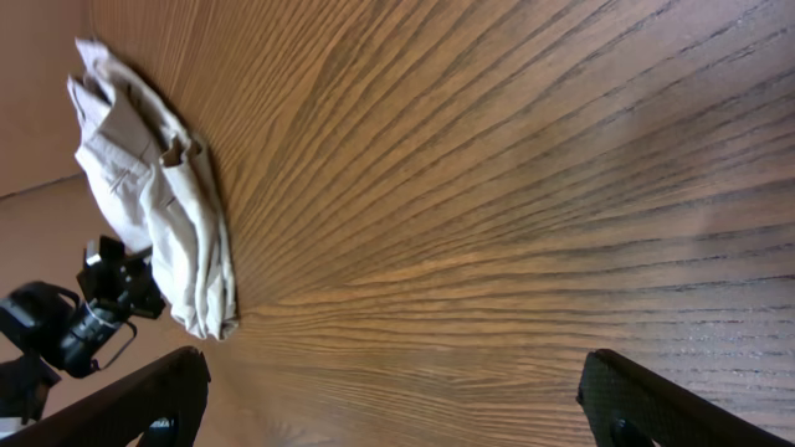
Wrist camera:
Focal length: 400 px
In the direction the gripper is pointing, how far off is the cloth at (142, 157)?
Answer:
Around 0.309 m.
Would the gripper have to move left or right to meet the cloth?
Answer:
Left.
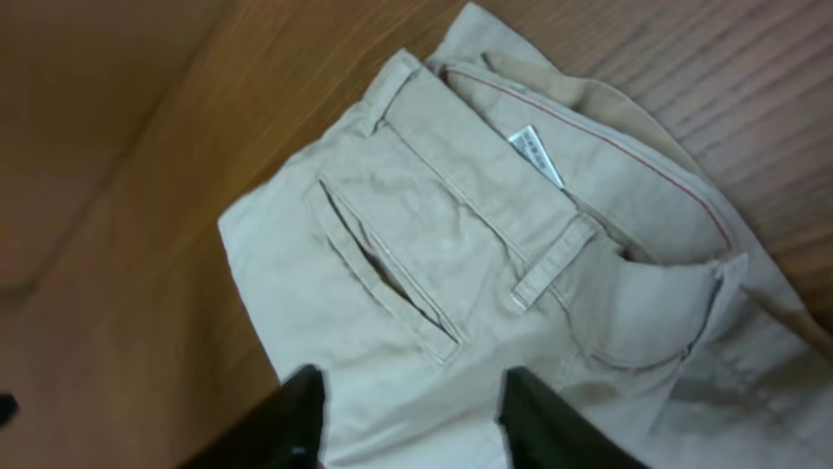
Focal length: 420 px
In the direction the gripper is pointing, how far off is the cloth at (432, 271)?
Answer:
Around 0.141 m.
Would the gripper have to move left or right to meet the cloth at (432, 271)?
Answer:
Right.
